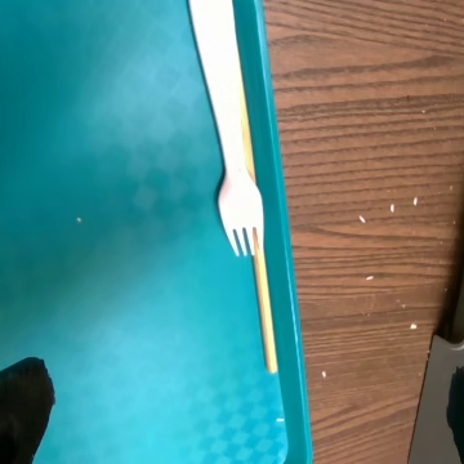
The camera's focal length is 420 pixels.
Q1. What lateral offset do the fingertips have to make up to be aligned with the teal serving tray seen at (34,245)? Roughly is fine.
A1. 12 centimetres left.

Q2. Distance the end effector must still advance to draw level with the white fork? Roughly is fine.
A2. 16 centimetres.

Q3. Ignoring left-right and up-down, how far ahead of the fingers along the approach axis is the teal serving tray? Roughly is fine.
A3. 13 centimetres.

